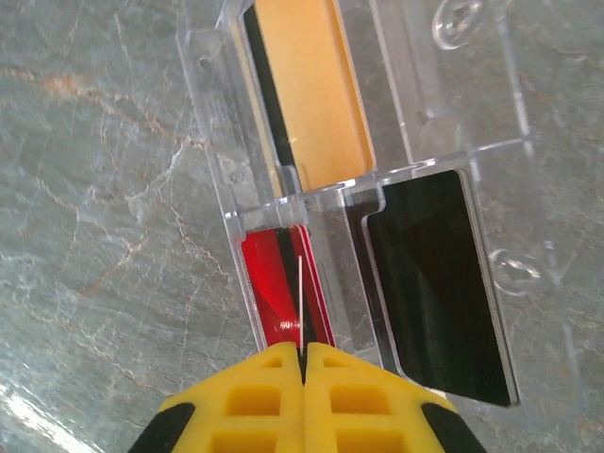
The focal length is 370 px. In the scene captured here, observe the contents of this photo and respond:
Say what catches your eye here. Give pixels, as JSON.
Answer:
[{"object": "clear tray", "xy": [212, 123]}]

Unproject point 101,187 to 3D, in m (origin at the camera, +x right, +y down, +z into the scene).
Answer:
(-0.102, -0.018, 0.182)

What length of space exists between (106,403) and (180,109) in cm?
15.3

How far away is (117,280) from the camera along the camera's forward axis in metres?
0.184

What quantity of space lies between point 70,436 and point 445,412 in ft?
0.643

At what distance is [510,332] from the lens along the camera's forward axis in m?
0.240

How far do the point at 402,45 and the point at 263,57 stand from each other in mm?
63

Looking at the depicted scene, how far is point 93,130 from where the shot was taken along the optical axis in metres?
0.181

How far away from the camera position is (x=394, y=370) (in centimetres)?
15.9

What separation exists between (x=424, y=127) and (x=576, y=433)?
241 millimetres

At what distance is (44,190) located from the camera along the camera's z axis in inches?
6.94

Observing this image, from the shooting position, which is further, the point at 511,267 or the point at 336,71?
the point at 511,267

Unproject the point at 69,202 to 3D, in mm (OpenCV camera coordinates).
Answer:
(-116, -10, 179)

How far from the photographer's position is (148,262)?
18.7 cm

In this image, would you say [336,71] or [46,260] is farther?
[46,260]

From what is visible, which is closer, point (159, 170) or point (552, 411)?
point (159, 170)

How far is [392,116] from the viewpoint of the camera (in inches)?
8.71

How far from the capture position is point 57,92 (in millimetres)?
177
